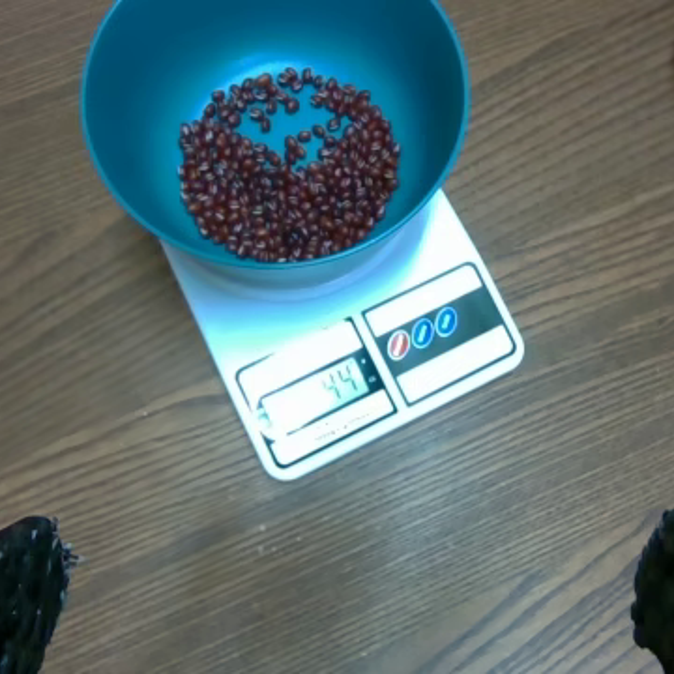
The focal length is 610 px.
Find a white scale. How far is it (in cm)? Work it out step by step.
Pixel: (349, 354)
Opposite edges: (217, 368), (475, 251)
Apparent size = √((475 − 217)² + (368 − 251)²) = 283 px
Real size ≈ 15.1 cm
Distance from the camera = focal length × real size / apparent size = 610 × 15.1 / 283 = 32.5 cm
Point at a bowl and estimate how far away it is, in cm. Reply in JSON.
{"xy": [175, 49], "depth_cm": 30.0}
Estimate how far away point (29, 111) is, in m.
0.367
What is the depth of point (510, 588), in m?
0.313
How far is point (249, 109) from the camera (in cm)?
32.4
